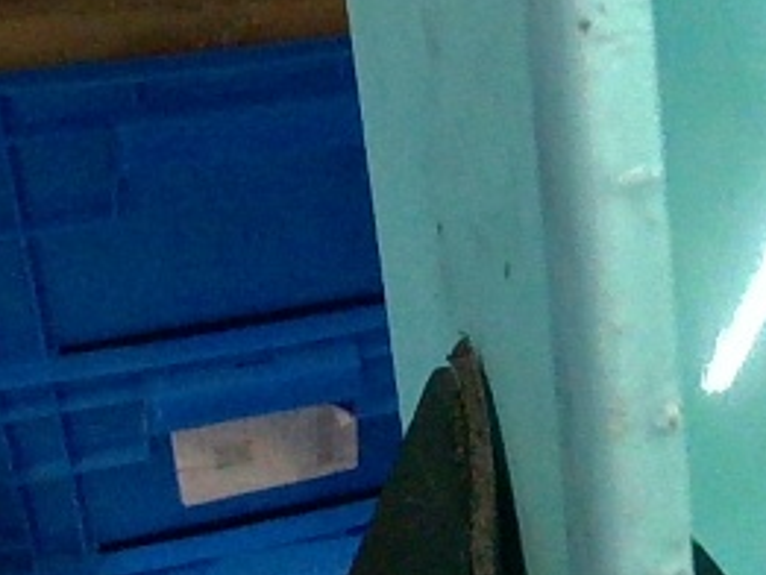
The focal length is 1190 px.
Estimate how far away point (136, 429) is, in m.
0.57
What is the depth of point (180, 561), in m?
0.63
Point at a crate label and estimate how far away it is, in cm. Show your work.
Pixel: (262, 453)
Edge pixels: (177, 470), (355, 433)
Apparent size = √((355 - 177)² + (470 - 433)²) = 182 px
Actual size ≈ 9.2 cm
Distance from the camera = focal length · actual size / apparent size = 1190 · 9.2 / 182 = 60.2 cm
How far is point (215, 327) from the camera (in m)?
0.55
